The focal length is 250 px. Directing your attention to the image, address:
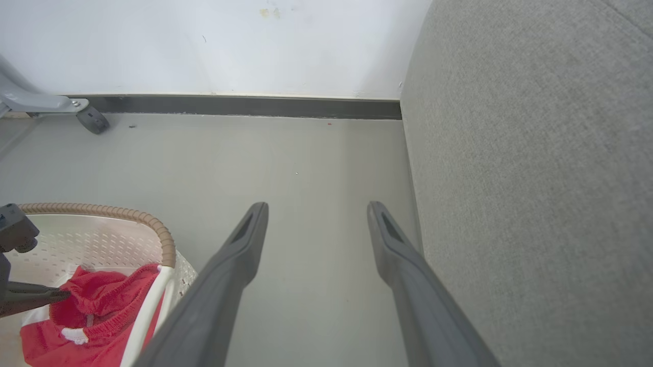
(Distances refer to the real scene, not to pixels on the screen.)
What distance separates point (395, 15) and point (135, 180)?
0.56 meters

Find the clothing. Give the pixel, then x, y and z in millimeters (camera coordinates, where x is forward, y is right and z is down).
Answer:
(96, 301), at (297, -289, 124)

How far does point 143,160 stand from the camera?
0.51 meters

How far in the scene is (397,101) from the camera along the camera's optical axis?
506mm

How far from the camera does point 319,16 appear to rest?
39.5cm

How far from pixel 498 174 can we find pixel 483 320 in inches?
3.71

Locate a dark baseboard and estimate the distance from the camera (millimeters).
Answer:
(244, 105), 549 millimeters

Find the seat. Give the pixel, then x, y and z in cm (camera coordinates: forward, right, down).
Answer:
[535, 153], at (13.2, 11.4, -2.7)

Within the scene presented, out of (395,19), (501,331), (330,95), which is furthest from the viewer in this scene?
(330,95)

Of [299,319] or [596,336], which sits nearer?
[596,336]

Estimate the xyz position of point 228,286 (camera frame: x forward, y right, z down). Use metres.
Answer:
(0.069, -0.028, 0.024)

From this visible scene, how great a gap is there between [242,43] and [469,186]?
0.46m

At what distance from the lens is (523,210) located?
13.4 centimetres

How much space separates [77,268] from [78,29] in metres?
0.45

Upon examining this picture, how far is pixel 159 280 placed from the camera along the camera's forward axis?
0.22 metres

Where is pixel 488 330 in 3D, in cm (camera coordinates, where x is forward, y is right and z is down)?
(14.9, 10.0, 7.9)

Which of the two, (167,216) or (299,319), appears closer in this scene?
(299,319)

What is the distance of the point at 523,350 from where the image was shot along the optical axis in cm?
12.1

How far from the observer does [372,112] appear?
0.53 m

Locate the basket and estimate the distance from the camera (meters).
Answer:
(127,214), 0.261 meters

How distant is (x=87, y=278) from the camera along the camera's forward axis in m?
0.30
